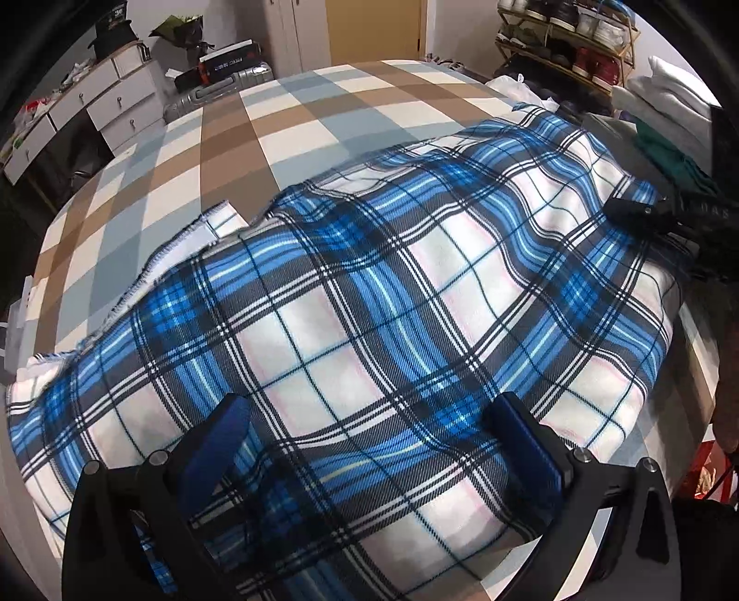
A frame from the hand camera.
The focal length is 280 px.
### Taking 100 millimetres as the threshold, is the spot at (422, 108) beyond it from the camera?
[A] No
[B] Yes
[B] Yes

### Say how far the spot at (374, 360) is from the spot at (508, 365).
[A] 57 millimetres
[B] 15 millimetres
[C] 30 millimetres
[A] 57 millimetres

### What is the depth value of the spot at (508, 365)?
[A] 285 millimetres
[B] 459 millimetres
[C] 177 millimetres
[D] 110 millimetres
[D] 110 millimetres

